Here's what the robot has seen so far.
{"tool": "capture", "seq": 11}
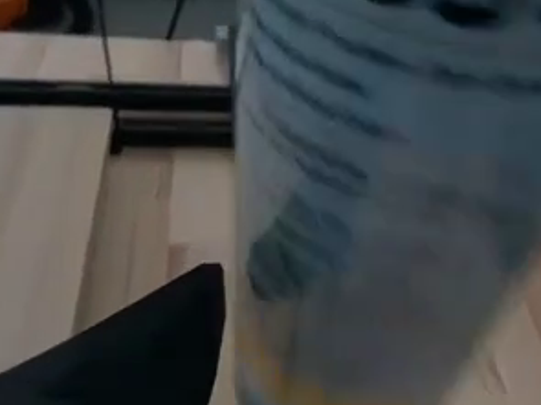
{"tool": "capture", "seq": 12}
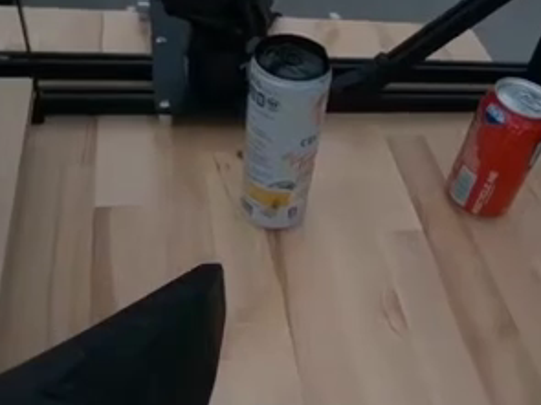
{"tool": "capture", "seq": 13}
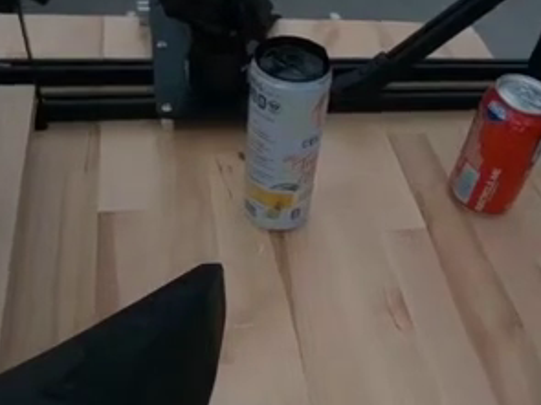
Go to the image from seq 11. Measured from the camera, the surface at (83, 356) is 2.8 inches away.
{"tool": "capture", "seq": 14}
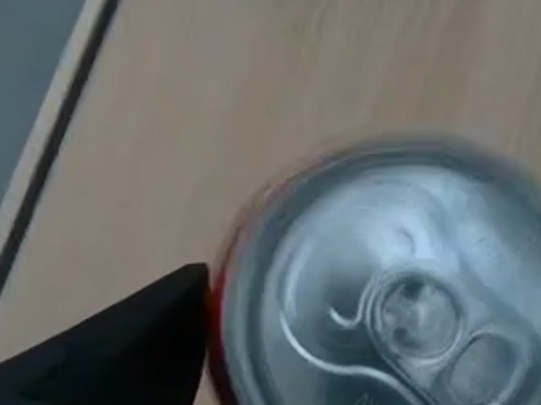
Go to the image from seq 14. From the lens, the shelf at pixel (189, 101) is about 9.2 inches away.
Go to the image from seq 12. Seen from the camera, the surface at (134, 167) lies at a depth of 21.5 inches.
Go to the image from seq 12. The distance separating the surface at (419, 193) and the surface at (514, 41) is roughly 78.0 inches.
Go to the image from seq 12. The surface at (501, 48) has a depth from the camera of 86.4 inches.
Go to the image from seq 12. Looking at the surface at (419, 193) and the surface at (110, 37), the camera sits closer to the surface at (419, 193).
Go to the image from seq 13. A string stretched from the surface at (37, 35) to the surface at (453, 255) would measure 19.4 inches.
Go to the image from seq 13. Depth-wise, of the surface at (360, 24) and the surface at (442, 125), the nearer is the surface at (442, 125).
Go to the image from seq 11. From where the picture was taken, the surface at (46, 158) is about 18.6 inches away.
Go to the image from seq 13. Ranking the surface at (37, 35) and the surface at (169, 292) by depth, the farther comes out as the surface at (37, 35).
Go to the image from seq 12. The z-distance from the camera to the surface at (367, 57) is 26.5 inches.
